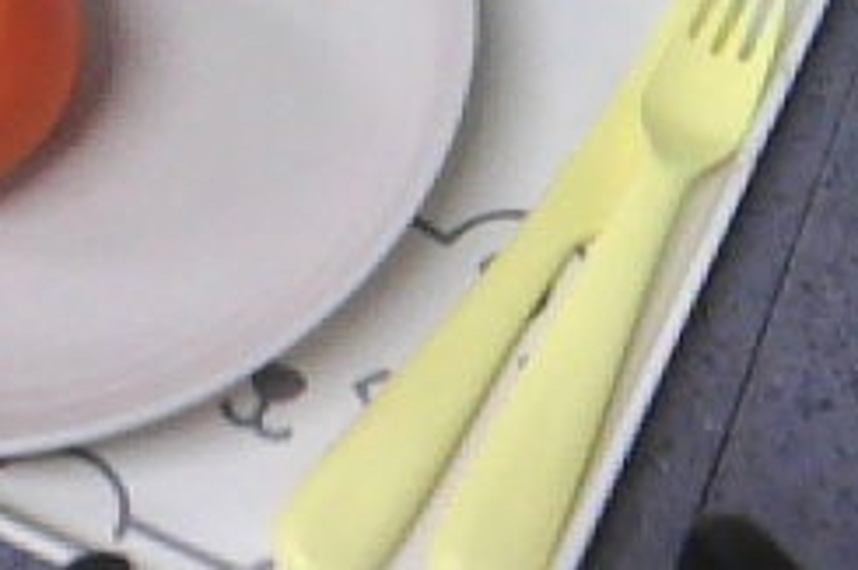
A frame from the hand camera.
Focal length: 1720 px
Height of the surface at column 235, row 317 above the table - 0 mm
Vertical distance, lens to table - 329 mm
